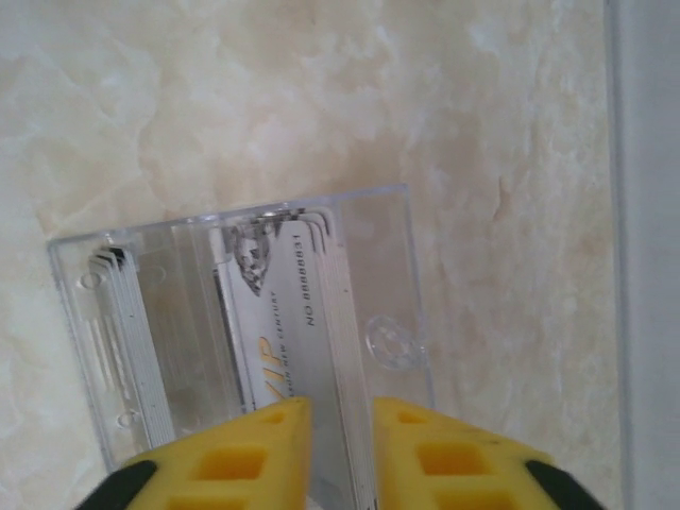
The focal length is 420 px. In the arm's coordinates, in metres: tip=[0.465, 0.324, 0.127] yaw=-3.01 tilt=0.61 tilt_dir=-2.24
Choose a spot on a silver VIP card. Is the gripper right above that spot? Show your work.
Silver VIP card: pixel (283, 319)
Going straight down, the gripper lands at: (305, 386)
Gap right in the picture ≈ -0.004 m
Gap up in the picture ≈ 0.018 m
Picture right, in the arm's axes = (cos(yaw), sin(yaw)) = (cos(-3.01), sin(-3.01)) = (-0.991, -0.131)
Picture up, in the arm's axes = (-sin(yaw), cos(yaw)) = (0.131, -0.991)
Move = gap right × picture right + gap up × picture up = -0.004 × (-0.991, -0.131) + 0.018 × (0.131, -0.991) = (0.006, -0.017) m
Goal = tip + move = (0.465, 0.324) + (0.006, -0.017) = (0.471, 0.307) m
Distance to move = √(0.006² + (-0.017)²) = 0.018 m
Lined up (within 0.02 m)? 0.018 < 0.02, so yes
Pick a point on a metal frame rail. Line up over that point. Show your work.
Metal frame rail: pixel (648, 255)
Going straight down, the gripper lands at: (305, 386)
Gap right in the picture ≈ 0.321 m
Gap up in the picture ≈ 0.027 m
Picture right, in the arm's axes = (cos(yaw), sin(yaw)) = (cos(-3.01), sin(-3.01)) = (-0.991, -0.131)
Picture up, in the arm's axes = (-sin(yaw), cos(yaw)) = (0.131, -0.991)
Move = gap right × picture right + gap up × picture up = 0.321 × (-0.991, -0.131) + 0.027 × (0.131, -0.991) = (-0.315, -0.069) m
Goal = tip + move = (0.465, 0.324) + (-0.315, -0.069) = (0.150, 0.255) m
Distance to move = √((-0.315)² + (-0.069)²) = 0.322 m
Lined up already (within 0.02 m)? 0.322 ≥ 0.02, so no
